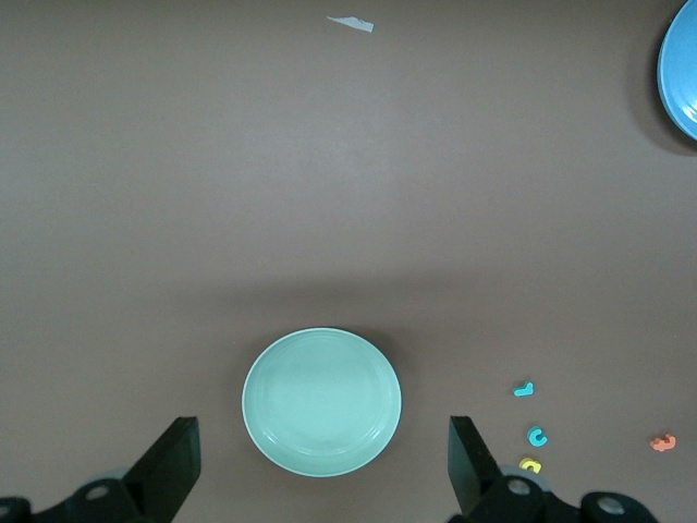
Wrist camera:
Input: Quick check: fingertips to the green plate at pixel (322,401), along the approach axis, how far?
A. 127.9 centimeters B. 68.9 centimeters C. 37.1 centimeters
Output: C.
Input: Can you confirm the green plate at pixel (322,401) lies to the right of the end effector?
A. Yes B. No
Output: B.
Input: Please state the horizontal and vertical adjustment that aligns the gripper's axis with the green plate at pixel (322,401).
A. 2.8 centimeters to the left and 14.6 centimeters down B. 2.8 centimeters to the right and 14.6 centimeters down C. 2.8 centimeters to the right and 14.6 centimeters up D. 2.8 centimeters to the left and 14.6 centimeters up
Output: A.
